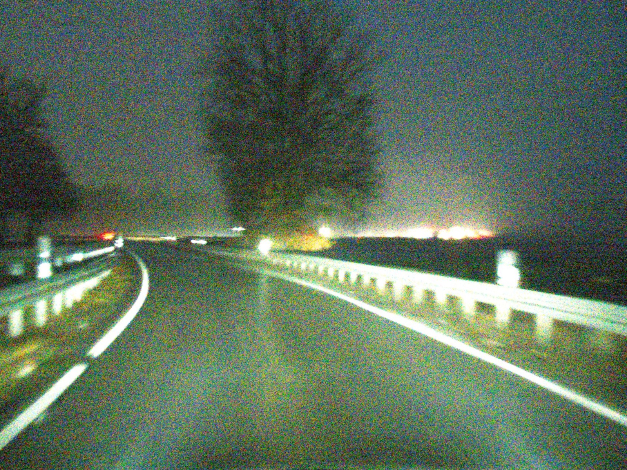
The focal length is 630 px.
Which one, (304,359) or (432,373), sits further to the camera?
(304,359)

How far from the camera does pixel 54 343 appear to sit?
8.67 meters

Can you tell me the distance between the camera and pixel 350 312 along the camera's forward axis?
40.7 feet

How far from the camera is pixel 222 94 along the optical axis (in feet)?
109

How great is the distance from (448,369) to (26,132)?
104 ft

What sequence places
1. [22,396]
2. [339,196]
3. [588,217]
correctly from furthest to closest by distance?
[339,196] > [588,217] > [22,396]

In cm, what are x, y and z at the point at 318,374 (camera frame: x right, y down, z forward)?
(5, 143, 682)

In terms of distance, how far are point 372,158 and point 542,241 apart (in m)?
25.7

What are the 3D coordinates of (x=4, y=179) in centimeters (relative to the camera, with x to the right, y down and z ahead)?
(-1485, -254, 3031)

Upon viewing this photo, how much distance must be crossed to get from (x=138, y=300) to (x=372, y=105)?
21.6 m

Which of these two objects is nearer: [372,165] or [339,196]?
[339,196]

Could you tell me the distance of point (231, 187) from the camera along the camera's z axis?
165 feet

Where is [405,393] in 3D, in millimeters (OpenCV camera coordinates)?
(887, 1464, 6146)

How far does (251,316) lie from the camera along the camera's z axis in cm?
1201

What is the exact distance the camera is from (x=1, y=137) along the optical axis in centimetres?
3364

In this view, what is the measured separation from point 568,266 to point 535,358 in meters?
5.90

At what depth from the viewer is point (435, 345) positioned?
28.9 feet

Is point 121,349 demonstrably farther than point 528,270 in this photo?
No

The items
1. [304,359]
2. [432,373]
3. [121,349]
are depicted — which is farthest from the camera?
[121,349]

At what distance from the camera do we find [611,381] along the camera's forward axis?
658cm

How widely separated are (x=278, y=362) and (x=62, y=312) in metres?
6.04

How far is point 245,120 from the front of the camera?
32460 millimetres

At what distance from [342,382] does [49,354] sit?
13.0 ft
